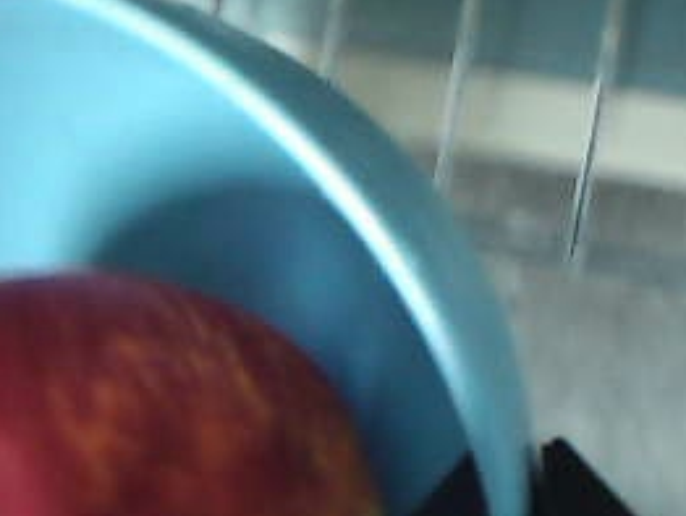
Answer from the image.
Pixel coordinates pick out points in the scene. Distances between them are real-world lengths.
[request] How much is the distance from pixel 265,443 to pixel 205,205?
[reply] about 3.9 cm
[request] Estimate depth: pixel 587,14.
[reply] about 24.4 cm
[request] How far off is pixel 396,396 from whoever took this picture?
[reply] about 13.8 cm
